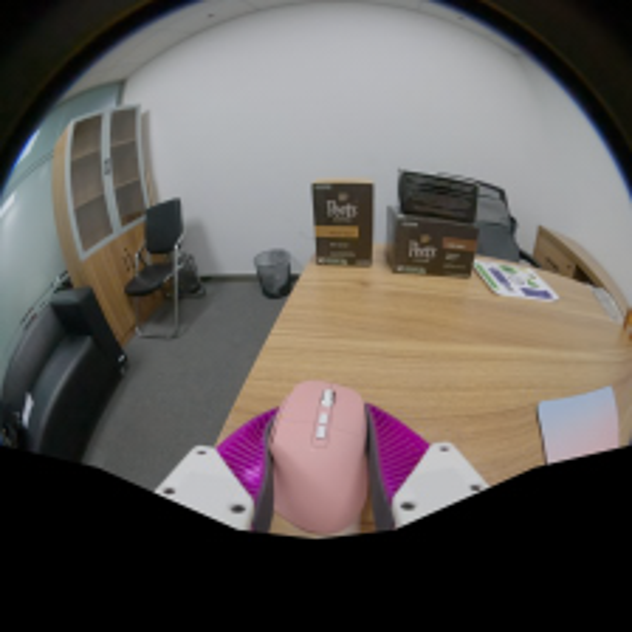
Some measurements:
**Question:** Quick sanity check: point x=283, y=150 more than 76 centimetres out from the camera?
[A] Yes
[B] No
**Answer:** A

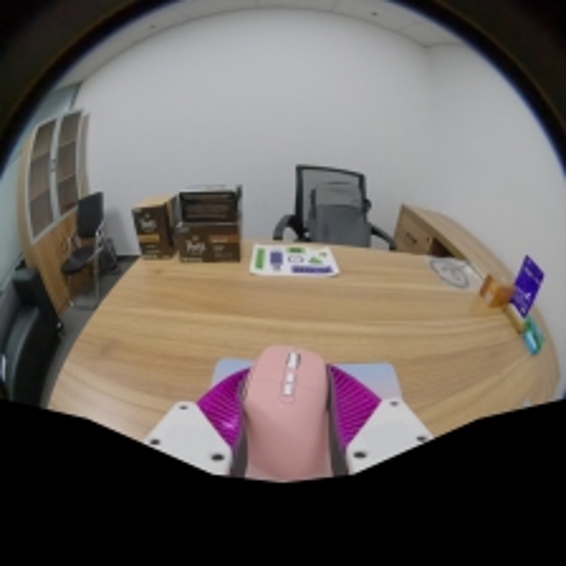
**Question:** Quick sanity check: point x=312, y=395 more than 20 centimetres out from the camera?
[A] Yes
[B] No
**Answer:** B

